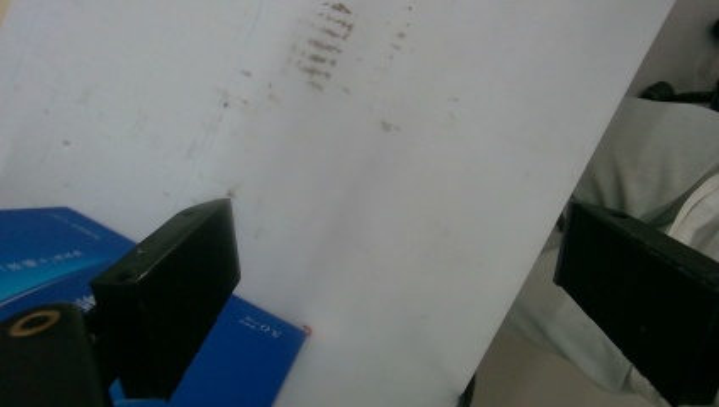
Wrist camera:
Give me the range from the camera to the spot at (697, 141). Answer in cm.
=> 39.8
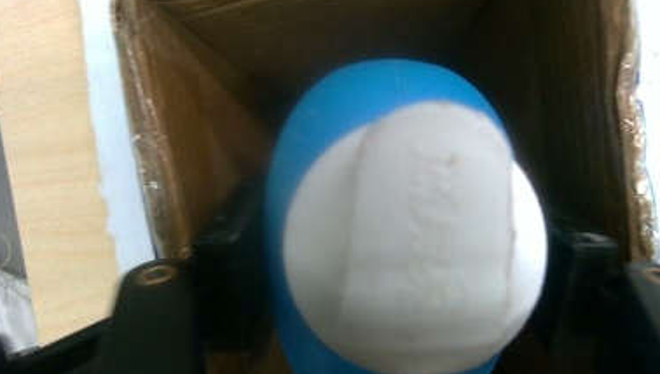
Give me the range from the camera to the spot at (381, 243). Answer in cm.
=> 6.2
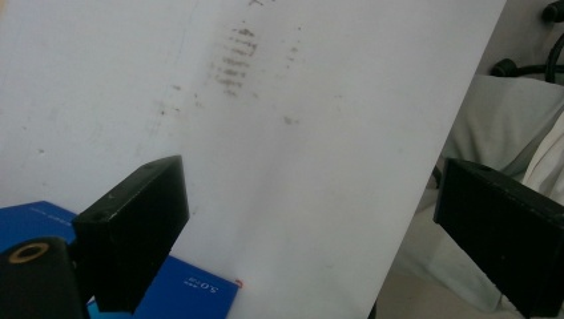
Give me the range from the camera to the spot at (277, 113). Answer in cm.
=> 30.8
